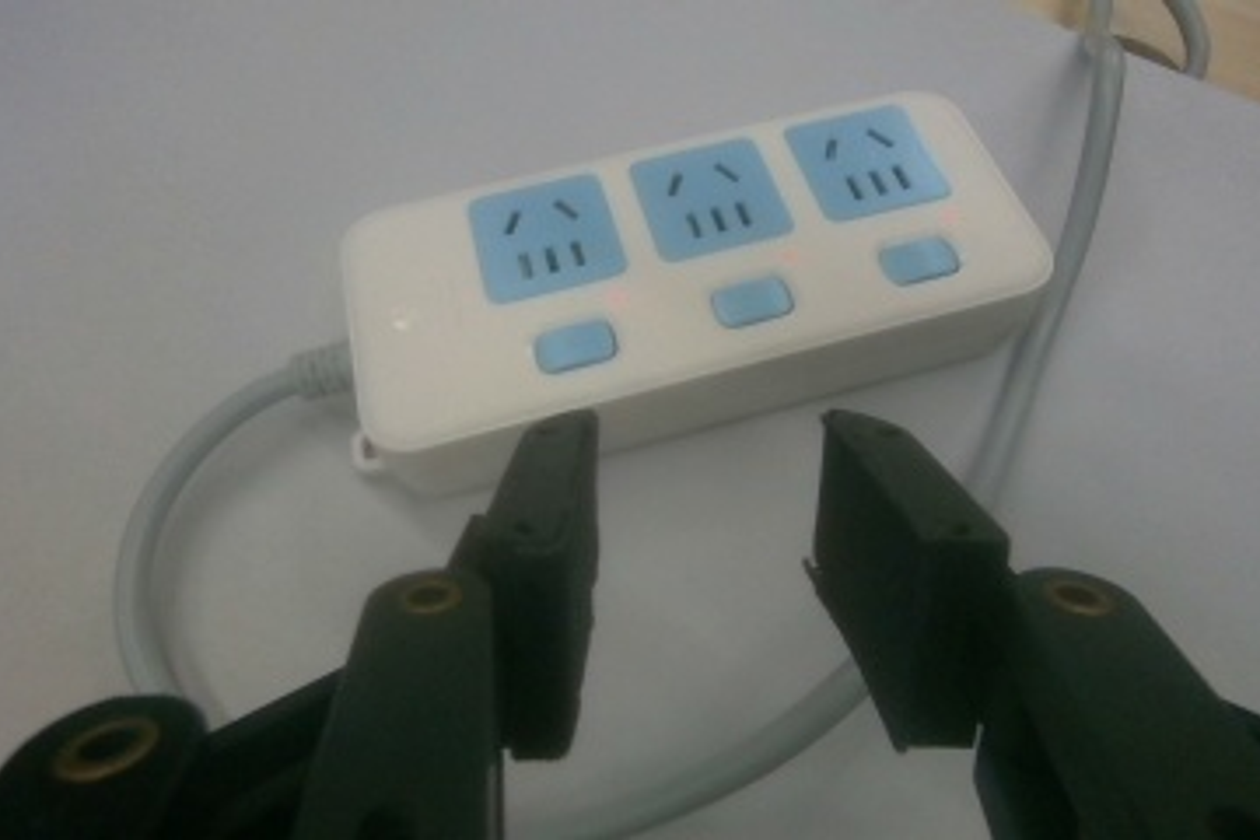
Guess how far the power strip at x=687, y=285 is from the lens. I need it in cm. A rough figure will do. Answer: About 18 centimeters
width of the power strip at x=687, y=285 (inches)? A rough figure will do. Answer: About 3 inches
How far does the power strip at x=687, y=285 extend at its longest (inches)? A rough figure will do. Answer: About 6 inches
